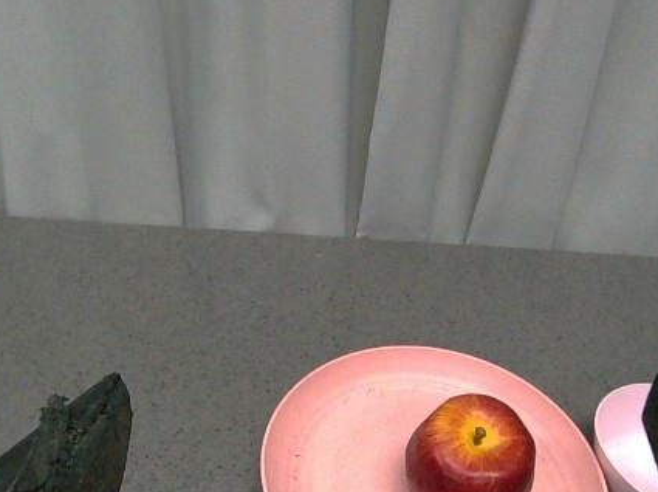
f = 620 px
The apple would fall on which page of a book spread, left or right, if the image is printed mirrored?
Left

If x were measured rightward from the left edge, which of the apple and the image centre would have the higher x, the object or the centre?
The object

